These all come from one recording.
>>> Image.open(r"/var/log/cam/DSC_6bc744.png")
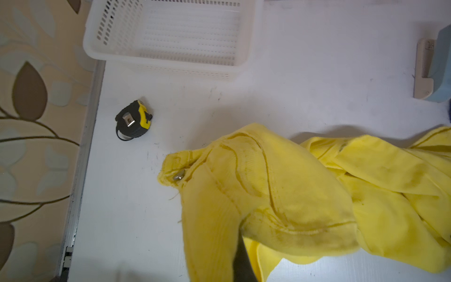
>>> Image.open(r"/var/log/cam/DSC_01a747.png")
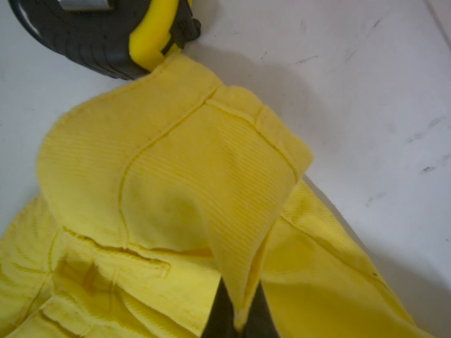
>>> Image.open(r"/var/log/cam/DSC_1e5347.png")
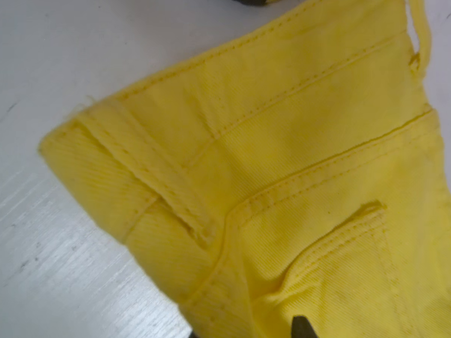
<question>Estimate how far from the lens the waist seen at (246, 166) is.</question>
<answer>140 millimeters.</answer>
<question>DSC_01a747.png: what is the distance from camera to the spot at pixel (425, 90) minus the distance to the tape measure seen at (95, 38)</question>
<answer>25 millimeters.</answer>
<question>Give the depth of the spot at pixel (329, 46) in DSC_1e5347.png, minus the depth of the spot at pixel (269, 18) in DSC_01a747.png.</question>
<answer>36 millimeters.</answer>
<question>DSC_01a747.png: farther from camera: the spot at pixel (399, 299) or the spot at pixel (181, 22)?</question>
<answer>The spot at pixel (399, 299).</answer>
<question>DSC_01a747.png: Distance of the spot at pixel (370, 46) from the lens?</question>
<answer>107 millimeters.</answer>
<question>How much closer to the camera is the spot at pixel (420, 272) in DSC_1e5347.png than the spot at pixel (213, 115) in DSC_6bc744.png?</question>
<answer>231 millimeters.</answer>
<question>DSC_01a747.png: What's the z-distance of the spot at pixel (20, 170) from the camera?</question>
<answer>129 millimeters.</answer>
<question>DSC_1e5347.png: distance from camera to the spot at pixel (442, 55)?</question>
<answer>160 millimeters.</answer>
